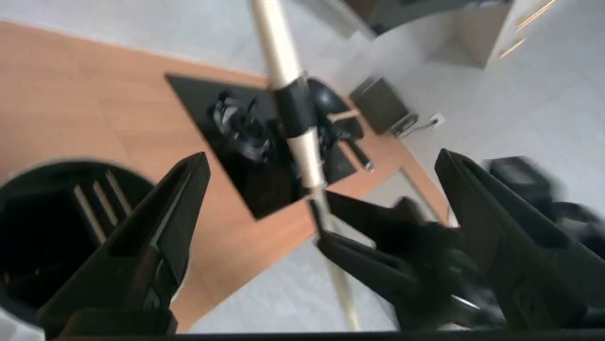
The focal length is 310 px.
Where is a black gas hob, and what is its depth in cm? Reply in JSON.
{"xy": [266, 179], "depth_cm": 76.7}
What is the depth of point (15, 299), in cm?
16.4
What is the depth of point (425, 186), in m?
1.836
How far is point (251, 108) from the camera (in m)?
0.895
